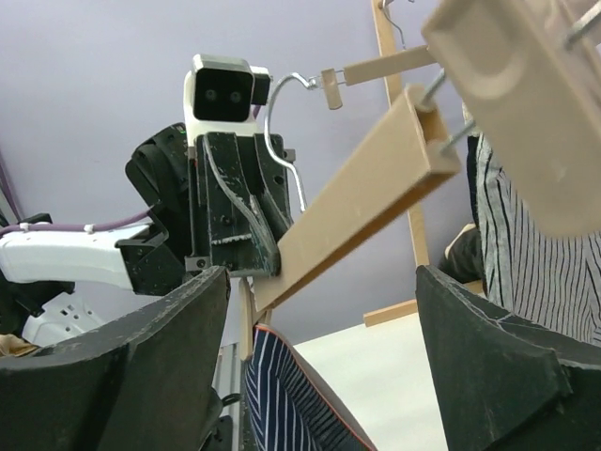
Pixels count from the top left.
Relative to the end effector, the pinstriped cloth near <591, 282> falls on the right.
Counting only the direction the gripper points, the pinstriped cloth near <591, 282> is ahead of the jaw tips by 66 millimetres.
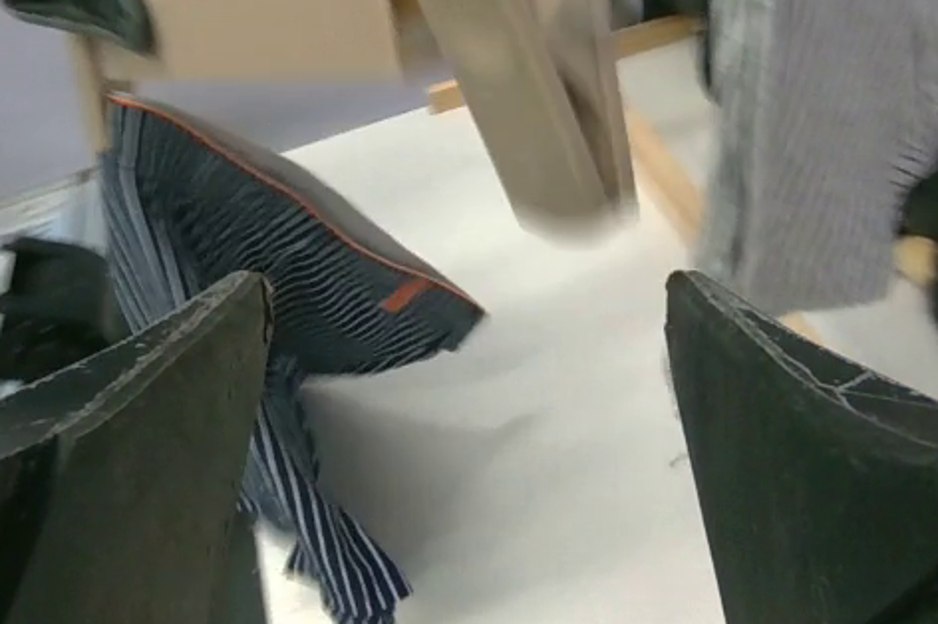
Relative to the end effector, the pinstriped cloth near <215, 211> falls on the left.
Counting only the direction the gripper points, the pinstriped cloth near <215, 211> is ahead of the jaw tips by 121 millimetres.
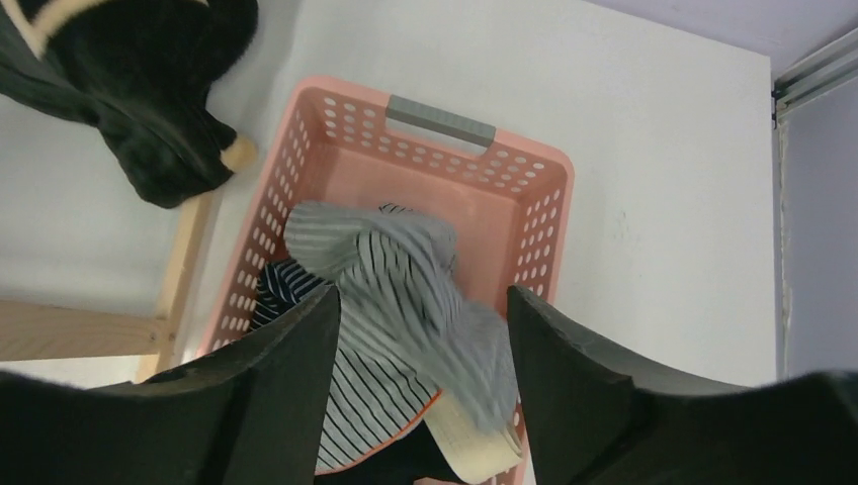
Relative to the end effector, the pink basket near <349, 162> falls on the left.
Counting only the direction the gripper points, the pink basket is ahead of the jaw tips by 213 millimetres.
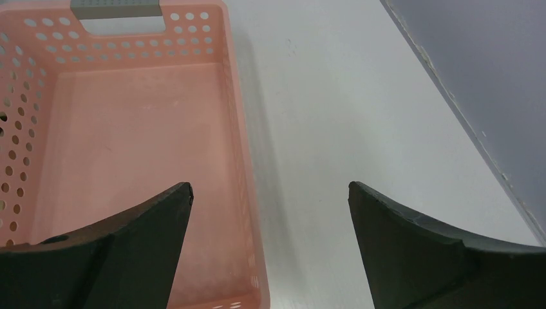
Relative to the end effector, the basket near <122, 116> falls on the left.
Counting only the direction the gripper points, the basket is ahead of the jaw tips by 145 millimetres.
